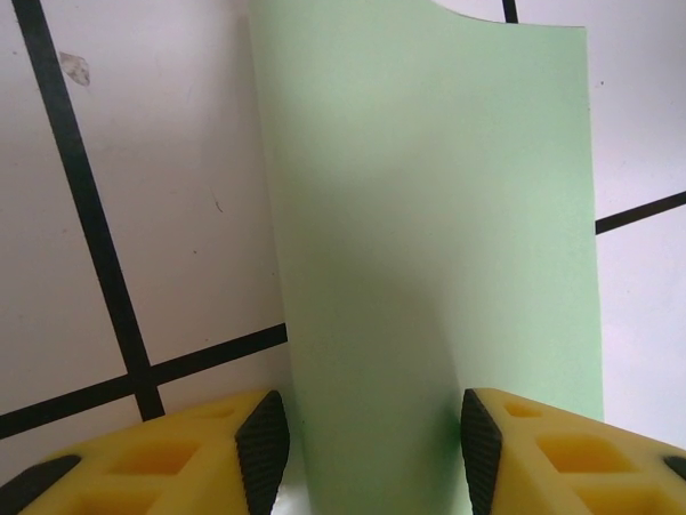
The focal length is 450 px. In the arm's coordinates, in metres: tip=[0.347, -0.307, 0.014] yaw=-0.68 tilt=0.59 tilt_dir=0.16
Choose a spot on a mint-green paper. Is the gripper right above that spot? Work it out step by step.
Mint-green paper: pixel (427, 138)
Going straight down, the gripper lands at: (369, 408)
Offset right in the image ≈ 0.015 m
Offset up in the image ≈ 0.057 m
Image right, in the arm's axes = (cos(yaw), sin(yaw)) = (cos(-0.68), sin(-0.68)) = (0.778, -0.629)
Image up, in the arm's axes = (-sin(yaw), cos(yaw)) = (0.629, 0.778)
Move = offset right × image right + offset up × image up = 0.015 × (0.778, -0.629) + 0.057 × (0.629, 0.778) = (0.048, 0.035) m
Goal = tip + move = (0.347, -0.307) + (0.048, 0.035) = (0.395, -0.272) m
Distance to move = √(0.048² + 0.035²) = 0.059 m
Lined up (within 0.02 m)? 0.059 ≥ 0.02, so no
